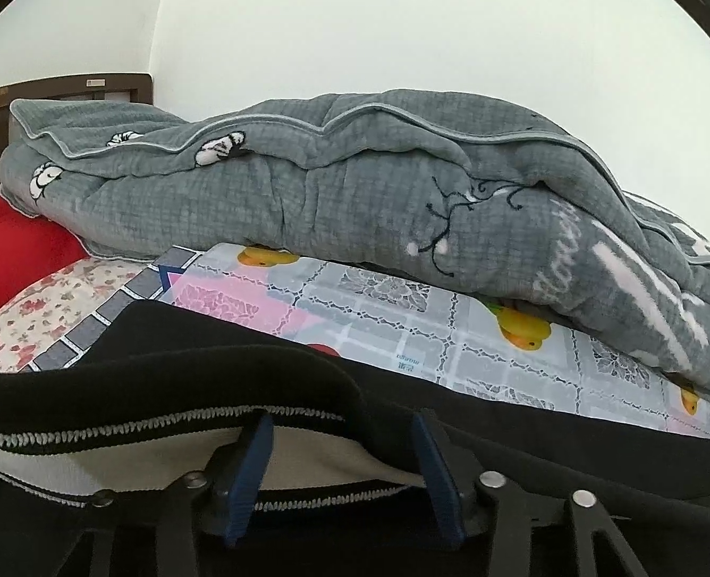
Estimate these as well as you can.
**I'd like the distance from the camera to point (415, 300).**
About 0.27 meters from the camera.

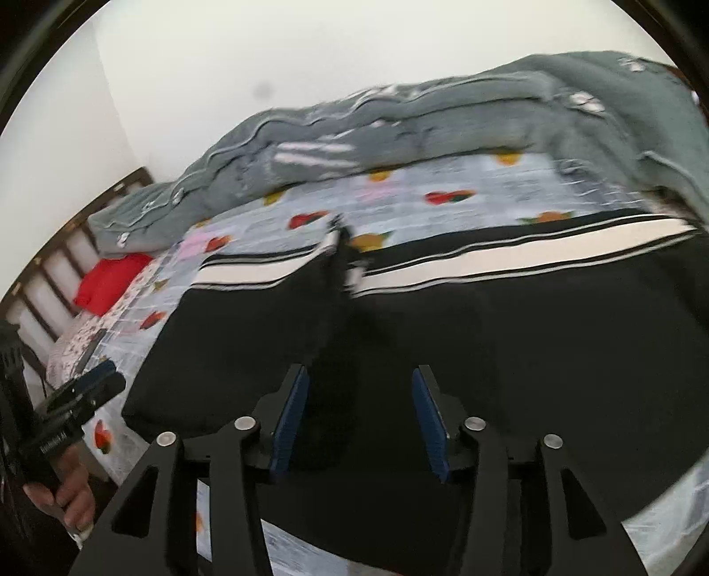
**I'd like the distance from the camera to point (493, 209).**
About 0.31 meters from the camera.

